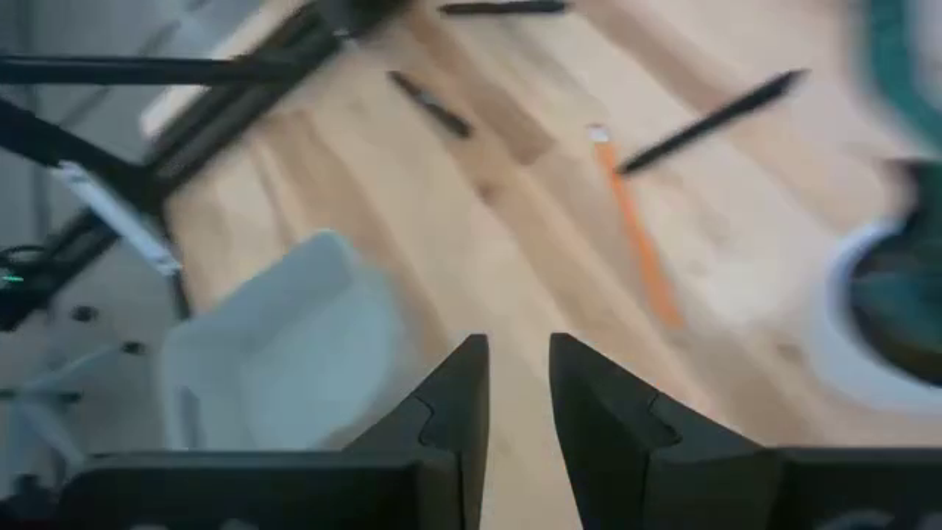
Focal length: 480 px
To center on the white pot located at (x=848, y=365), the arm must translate right.
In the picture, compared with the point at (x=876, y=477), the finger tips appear higher.
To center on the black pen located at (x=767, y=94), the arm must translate right.
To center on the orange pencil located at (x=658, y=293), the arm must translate right.
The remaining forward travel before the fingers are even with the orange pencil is 219 mm.
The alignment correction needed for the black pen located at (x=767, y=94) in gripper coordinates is 207 mm to the right and 52 mm up.
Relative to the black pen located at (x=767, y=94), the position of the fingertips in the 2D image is lower.
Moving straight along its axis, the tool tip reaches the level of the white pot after 155 mm.
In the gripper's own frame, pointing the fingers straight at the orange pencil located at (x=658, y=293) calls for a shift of 121 mm to the right and 82 mm down.
